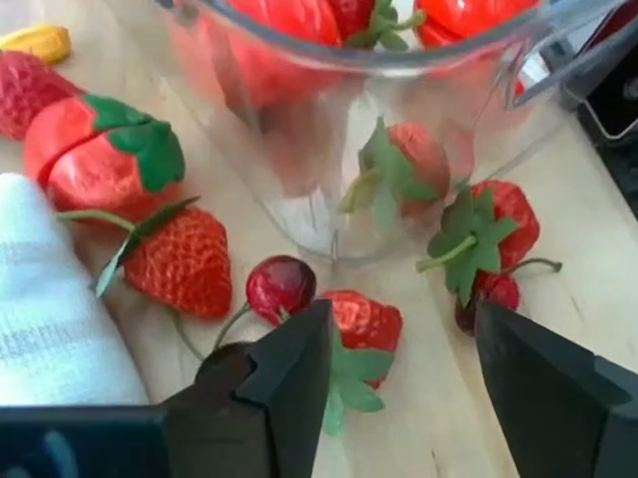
If the camera photo were rotated 180 degrees, which side of the cherry near [281, 278] would the strawberry near [7, 88] appear on: left or right?
(A) left (B) right
=> B
Sliding a ruler held flat across the picture from its top edge downward, which of the strawberry near [7, 88] or the cherry near [281, 278] does the ruler reach first?
(A) the cherry (B) the strawberry
=> B
Which vertical edge of the frame is not the closest one to the strawberry near [7, 88], left or right?
(A) right (B) left
=> A
